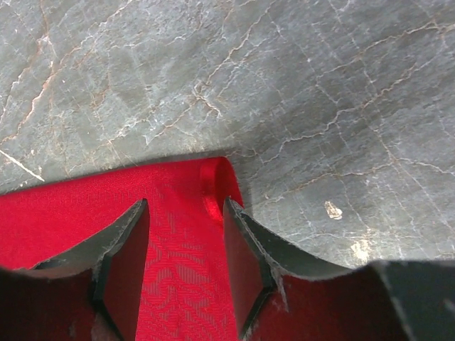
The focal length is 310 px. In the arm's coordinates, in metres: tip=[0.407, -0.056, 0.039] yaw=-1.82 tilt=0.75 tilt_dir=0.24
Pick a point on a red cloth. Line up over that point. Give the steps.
Red cloth: at (11, 229)
Where the gripper would land: (202, 193)
Offset right in the image ≈ -0.181 m
Offset up in the image ≈ -0.059 m
Image right, in the arm's axes = (cos(yaw), sin(yaw)) = (cos(-1.82), sin(-1.82)) = (-0.247, -0.969)
Image up, in the arm's axes = (-sin(yaw), cos(yaw)) = (0.969, -0.247)
Move = offset right × image right + offset up × image up = -0.181 × (-0.247, -0.969) + (-0.059) × (0.969, -0.247) = (-0.012, 0.190) m
Target = tip + move = (0.407, -0.056) + (-0.012, 0.190) = (0.395, 0.134) m
Length of the move = √((-0.012)² + 0.190²) = 0.190 m
Lined up already (within 0.02 m)? 0.190 ≥ 0.02, so no
